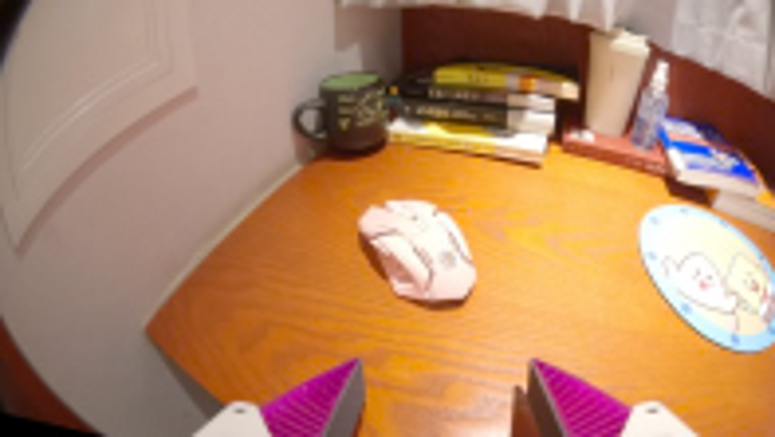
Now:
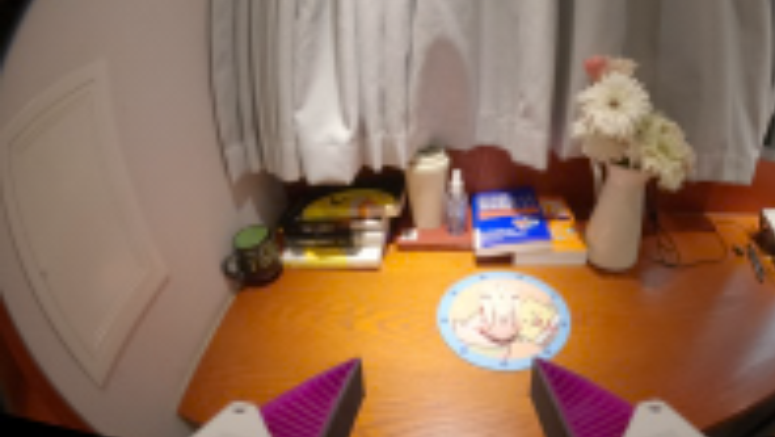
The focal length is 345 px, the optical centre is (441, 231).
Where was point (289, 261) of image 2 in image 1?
[399, 133]
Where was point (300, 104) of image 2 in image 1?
out of view
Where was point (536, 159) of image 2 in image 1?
[755, 77]
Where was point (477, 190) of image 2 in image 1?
hidden
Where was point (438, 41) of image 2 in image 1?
out of view
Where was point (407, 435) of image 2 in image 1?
out of view
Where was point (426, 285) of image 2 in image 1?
[614, 202]
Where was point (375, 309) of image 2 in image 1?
[541, 217]
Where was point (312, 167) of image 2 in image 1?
out of view
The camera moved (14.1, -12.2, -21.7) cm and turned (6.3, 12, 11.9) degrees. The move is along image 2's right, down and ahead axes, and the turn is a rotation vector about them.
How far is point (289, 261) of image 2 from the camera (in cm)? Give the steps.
Same point in image 1: (399, 133)
Lens distortion: too large to triangulate
Depth ≈ 66.1 cm
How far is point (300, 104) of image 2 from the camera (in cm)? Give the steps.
Same point in image 1: out of view, so can't triangulate
Depth ≈ 50.8 cm
